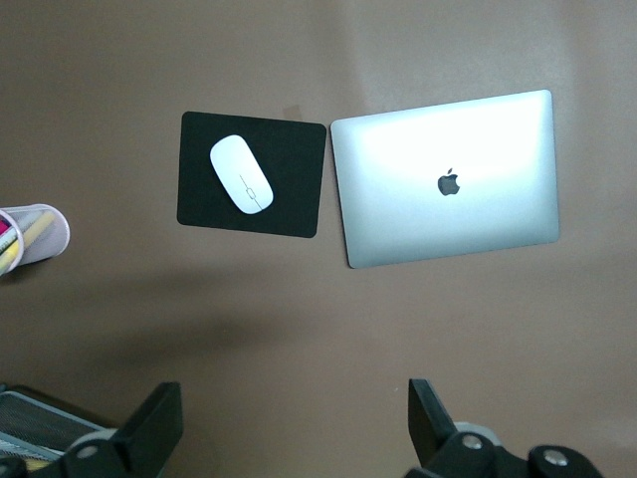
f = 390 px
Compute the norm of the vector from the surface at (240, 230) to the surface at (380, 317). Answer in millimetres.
around 243 millimetres
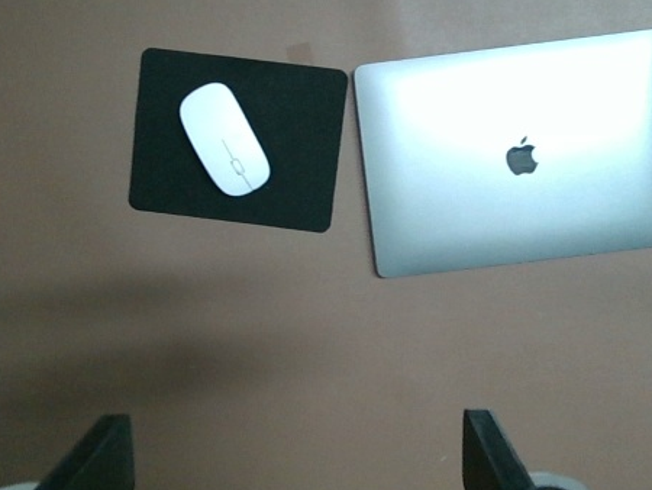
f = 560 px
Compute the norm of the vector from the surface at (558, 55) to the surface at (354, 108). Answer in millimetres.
around 203 millimetres
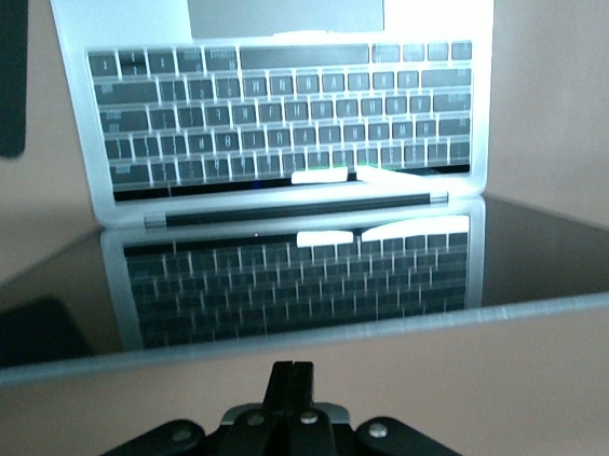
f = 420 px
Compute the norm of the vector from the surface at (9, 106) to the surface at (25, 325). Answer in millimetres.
around 167 millimetres
